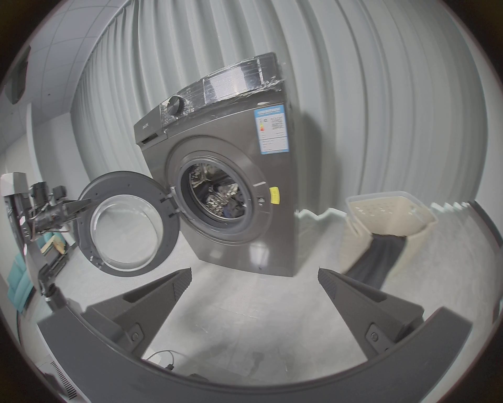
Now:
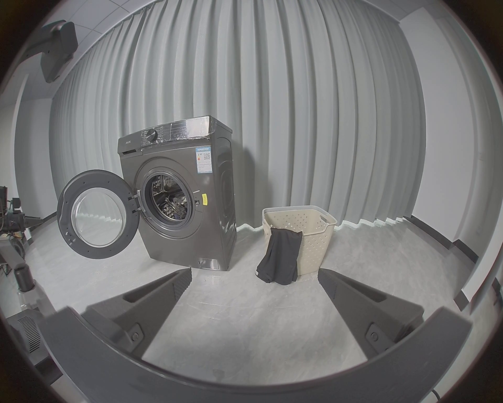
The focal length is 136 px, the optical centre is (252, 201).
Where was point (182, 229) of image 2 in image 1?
[241, 233]
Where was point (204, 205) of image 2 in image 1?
[274, 203]
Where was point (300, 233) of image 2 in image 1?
[405, 237]
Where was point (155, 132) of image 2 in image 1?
[179, 100]
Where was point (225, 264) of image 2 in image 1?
[291, 267]
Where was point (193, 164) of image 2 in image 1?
[252, 140]
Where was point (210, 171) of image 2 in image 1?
[284, 149]
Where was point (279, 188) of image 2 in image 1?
[351, 164]
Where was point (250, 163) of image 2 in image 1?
[314, 133]
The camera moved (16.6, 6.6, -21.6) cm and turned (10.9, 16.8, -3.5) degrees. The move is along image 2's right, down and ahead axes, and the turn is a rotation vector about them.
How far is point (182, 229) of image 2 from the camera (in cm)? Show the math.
Match in image 1: (241, 233)
Lens distortion: too large to triangulate
Depth ≈ 68.2 cm
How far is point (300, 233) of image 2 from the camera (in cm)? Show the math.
Match in image 1: (405, 237)
Lens distortion: too large to triangulate
Depth ≈ 59.4 cm
